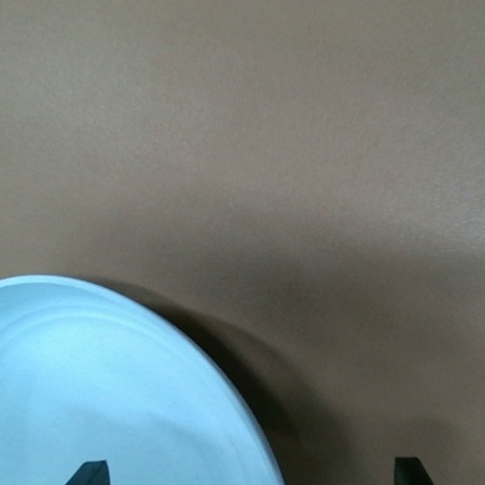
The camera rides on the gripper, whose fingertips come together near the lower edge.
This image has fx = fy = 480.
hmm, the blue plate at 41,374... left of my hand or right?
Left
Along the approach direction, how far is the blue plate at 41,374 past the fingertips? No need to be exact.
About 6 centimetres
